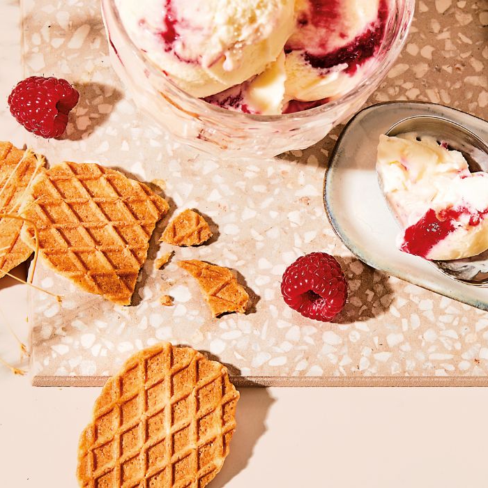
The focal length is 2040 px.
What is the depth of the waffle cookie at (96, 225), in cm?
71.5
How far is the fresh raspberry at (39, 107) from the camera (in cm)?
71.1
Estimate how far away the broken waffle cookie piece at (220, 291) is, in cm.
71.4
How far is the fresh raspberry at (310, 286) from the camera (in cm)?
70.7
